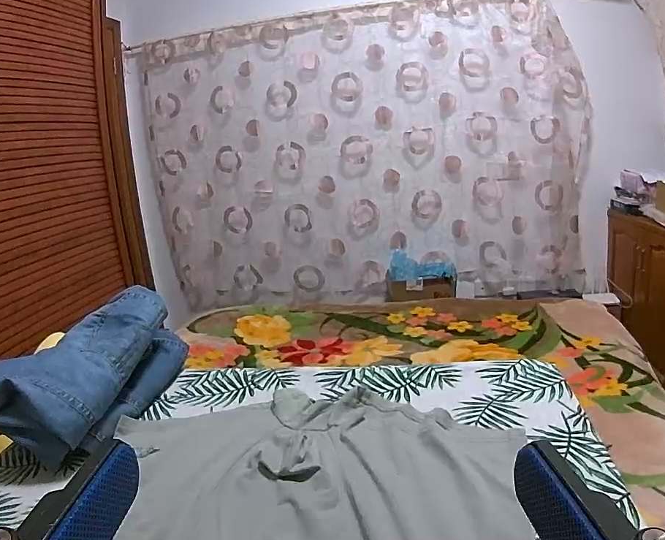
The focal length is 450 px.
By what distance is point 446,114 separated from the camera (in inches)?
87.95

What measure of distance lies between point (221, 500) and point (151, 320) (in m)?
0.351

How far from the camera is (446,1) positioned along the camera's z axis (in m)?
2.087

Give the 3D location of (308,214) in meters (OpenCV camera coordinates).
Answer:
(-0.131, -0.301, 2.477)

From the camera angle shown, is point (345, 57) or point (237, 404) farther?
point (345, 57)

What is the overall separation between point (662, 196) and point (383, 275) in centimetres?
152.0

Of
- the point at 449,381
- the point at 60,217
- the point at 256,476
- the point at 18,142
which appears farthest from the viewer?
the point at 60,217

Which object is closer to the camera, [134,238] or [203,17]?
[134,238]

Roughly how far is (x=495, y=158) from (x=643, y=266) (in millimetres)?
928

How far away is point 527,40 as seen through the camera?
2044 mm

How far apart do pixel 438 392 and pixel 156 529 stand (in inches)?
13.95

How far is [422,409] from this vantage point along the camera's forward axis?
492 millimetres

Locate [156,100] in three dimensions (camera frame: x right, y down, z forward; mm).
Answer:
(-1029, -1026, 2448)

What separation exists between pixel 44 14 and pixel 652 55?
283.2cm

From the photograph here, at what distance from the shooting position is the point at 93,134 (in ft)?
4.603

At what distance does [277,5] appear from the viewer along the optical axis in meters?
2.253

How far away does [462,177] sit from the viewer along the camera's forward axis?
2290 millimetres

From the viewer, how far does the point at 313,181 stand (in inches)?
95.78

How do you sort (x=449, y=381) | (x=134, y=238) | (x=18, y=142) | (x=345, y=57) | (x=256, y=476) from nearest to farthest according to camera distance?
1. (x=256, y=476)
2. (x=449, y=381)
3. (x=18, y=142)
4. (x=134, y=238)
5. (x=345, y=57)

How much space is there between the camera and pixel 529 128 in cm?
214.7

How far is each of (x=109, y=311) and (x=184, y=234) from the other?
6.806 ft

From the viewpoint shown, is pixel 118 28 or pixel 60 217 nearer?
pixel 60 217

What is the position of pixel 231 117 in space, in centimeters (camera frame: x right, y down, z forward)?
(-55.4, -85.8, 241.6)
